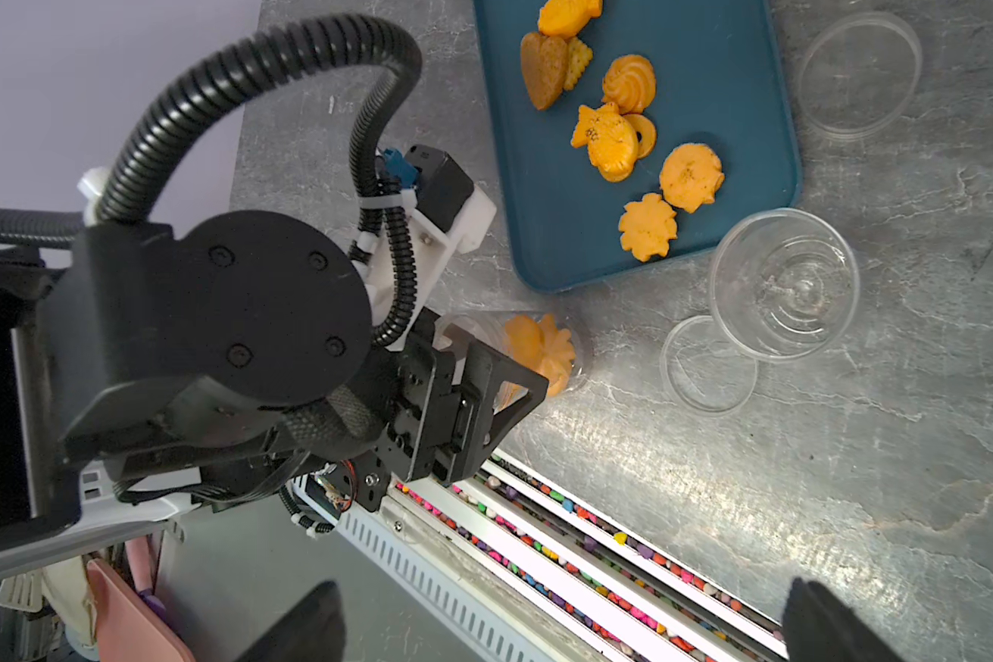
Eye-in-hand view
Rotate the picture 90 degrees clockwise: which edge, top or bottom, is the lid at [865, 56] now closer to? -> bottom
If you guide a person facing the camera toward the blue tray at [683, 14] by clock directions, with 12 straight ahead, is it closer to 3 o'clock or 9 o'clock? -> 9 o'clock
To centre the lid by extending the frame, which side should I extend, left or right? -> right
